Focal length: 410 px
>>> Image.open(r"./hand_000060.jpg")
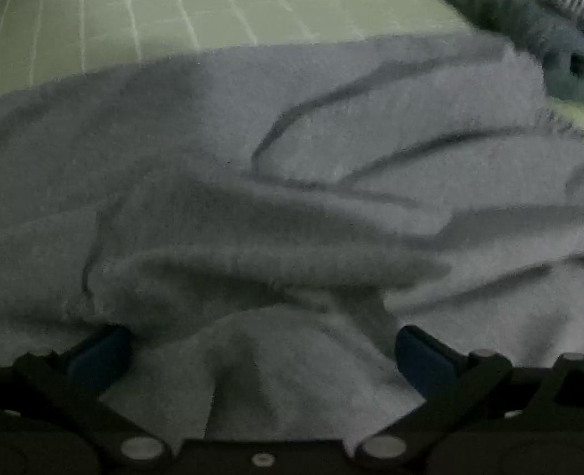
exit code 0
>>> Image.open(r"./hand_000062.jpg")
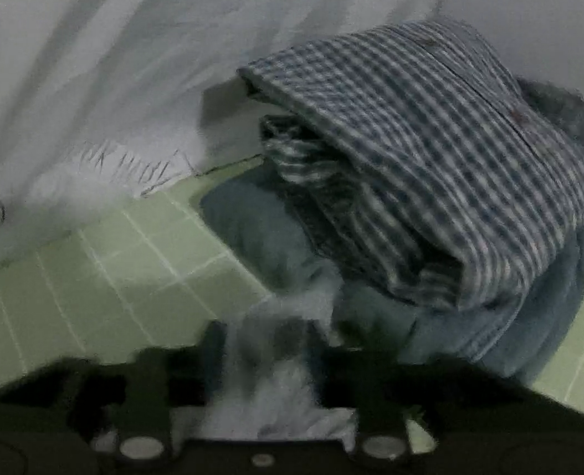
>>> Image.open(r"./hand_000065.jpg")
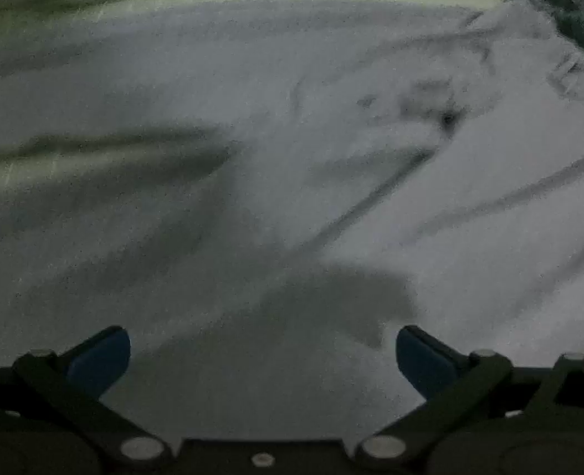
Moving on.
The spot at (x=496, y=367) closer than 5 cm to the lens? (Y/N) N.
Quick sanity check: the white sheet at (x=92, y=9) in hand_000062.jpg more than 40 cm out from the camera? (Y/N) N.
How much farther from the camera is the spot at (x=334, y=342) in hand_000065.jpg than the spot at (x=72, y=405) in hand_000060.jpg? 11.0 cm.
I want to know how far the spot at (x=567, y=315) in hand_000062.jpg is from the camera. 23.0 cm.
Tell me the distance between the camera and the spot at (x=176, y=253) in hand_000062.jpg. 26.4 cm.
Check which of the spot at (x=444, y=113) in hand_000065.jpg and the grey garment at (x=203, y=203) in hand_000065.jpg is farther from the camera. The spot at (x=444, y=113) in hand_000065.jpg.
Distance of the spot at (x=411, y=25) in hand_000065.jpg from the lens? 38.4 cm.
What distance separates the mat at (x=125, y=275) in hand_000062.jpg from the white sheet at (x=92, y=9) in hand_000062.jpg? 17.1 cm.
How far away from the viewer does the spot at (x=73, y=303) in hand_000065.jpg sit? 18.4 cm.
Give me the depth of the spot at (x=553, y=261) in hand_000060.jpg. 16.7 cm.
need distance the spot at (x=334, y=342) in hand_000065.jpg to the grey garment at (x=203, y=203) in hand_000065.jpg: 10.4 cm.
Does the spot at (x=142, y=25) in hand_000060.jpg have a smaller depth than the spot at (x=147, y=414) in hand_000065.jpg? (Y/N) N.
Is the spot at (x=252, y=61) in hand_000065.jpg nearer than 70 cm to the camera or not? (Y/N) Y.
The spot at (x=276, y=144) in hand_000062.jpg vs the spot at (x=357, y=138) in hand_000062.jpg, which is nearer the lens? The spot at (x=357, y=138) in hand_000062.jpg.
